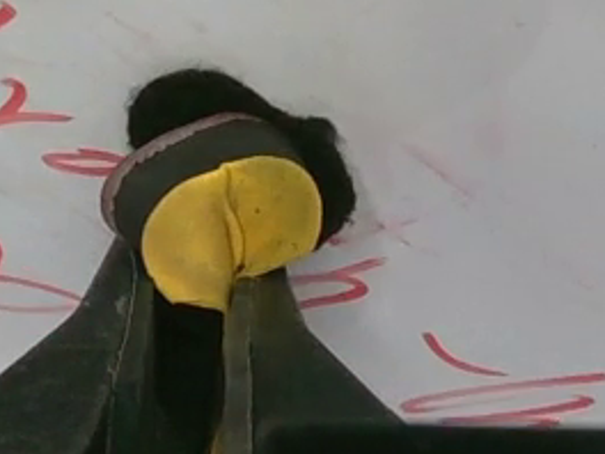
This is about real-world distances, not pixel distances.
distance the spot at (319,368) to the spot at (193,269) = 31mm
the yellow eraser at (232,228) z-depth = 128mm
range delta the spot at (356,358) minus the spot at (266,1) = 44mm
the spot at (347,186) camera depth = 143mm
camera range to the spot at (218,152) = 130mm
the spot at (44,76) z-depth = 143mm
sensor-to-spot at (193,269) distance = 125mm
